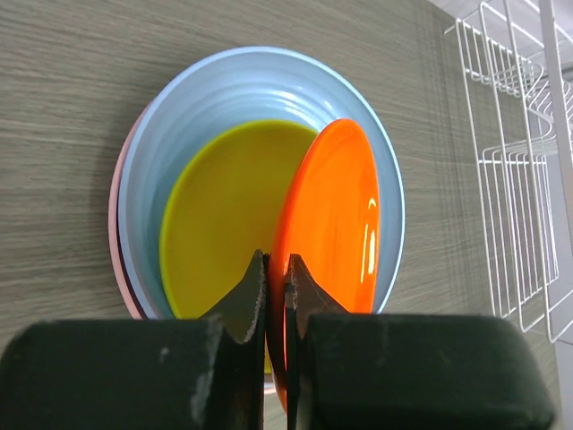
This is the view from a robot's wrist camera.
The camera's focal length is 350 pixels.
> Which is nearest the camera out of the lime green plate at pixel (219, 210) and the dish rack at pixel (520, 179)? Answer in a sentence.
Comparing the lime green plate at pixel (219, 210) with the dish rack at pixel (520, 179), the nearer to the camera is the lime green plate.
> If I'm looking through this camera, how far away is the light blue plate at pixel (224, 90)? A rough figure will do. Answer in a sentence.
The camera sees the light blue plate at pixel (224, 90) at a depth of 20 centimetres.
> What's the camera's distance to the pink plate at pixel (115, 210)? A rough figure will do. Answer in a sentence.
The camera sees the pink plate at pixel (115, 210) at a depth of 16 centimetres.
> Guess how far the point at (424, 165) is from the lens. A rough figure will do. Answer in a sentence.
The point at (424, 165) sits 38 centimetres from the camera.
